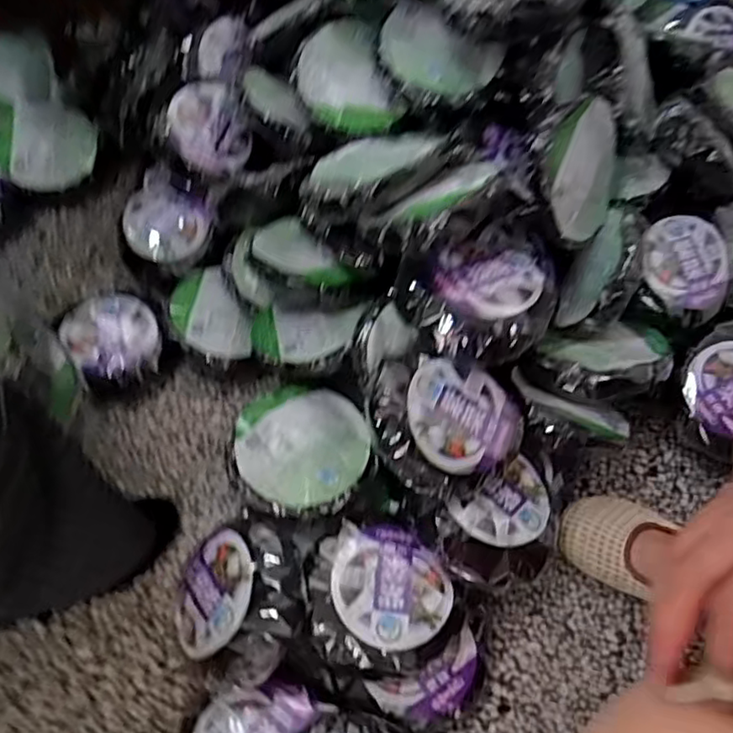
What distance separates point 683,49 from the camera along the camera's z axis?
0.884 metres

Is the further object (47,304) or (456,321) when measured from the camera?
(47,304)

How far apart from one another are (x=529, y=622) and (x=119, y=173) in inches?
34.45

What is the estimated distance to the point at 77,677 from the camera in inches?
26.31

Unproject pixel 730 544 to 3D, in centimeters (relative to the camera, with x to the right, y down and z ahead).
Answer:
(15.5, 7.6, 27.4)

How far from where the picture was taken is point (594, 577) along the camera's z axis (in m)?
0.732

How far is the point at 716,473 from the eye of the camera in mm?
814

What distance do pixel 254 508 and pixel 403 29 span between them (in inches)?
22.50

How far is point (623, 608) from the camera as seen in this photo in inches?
28.58

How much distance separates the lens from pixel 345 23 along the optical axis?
0.811 m

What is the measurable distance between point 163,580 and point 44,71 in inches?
32.56

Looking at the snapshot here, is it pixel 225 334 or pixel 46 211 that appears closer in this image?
pixel 225 334

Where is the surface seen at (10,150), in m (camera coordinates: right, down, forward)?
(-0.529, -0.322, 0.959)

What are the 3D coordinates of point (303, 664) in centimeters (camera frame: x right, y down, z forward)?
(-6.6, 30.8, 66.7)

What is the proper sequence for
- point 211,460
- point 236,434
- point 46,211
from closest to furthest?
point 236,434
point 211,460
point 46,211

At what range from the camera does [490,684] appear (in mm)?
679

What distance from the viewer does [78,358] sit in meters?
0.818

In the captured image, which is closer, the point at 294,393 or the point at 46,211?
the point at 294,393

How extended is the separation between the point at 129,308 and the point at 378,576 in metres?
0.485

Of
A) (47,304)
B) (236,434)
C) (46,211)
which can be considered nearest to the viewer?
(236,434)

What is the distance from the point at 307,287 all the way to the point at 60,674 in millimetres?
487

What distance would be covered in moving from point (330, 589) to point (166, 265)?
50.2 centimetres

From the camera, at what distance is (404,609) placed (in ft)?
2.063
